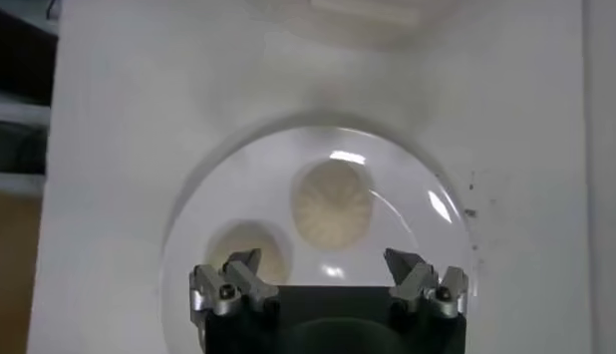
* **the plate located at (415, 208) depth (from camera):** 32 centimeters
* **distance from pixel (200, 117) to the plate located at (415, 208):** 23 centimeters
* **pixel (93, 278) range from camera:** 30 centimeters
